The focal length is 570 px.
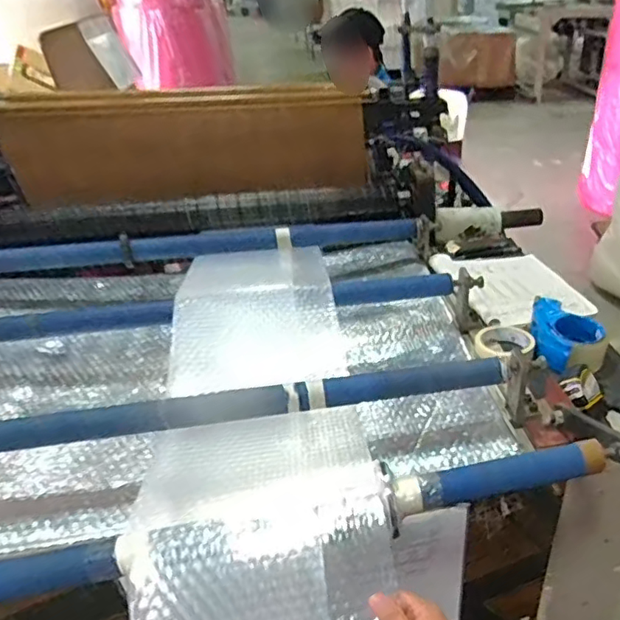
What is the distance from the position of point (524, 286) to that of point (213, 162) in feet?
2.417

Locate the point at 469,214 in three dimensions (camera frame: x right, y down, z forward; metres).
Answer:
(0.366, -0.209, 1.313)

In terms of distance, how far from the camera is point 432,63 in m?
1.327

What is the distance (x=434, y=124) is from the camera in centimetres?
136.2

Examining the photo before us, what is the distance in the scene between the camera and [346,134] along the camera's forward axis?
4.523 feet

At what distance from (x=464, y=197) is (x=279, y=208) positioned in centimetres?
47.2

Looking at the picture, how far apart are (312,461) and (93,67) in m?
2.157

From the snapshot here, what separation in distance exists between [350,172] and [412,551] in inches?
36.64

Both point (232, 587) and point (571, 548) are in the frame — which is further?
point (571, 548)

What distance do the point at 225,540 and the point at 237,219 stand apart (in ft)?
2.822

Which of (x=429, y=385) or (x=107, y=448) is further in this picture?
(x=107, y=448)

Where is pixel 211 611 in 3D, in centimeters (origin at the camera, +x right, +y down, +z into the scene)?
(-8.6, 26.6, 49.4)

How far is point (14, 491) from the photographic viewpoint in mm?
745

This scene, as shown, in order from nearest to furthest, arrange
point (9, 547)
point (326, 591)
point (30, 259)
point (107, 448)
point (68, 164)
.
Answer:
point (326, 591), point (9, 547), point (107, 448), point (30, 259), point (68, 164)

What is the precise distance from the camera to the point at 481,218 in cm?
130.7

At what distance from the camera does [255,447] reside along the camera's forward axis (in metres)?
0.693

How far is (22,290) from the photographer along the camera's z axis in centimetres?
125.1

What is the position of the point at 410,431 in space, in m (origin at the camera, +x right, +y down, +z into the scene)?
(0.132, 0.159, 0.732)

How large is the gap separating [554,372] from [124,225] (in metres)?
0.878

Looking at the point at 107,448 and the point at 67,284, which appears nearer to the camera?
the point at 107,448

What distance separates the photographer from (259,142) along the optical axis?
1.394m

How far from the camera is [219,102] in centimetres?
138.5

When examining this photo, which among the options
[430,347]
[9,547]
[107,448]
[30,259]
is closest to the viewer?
[9,547]
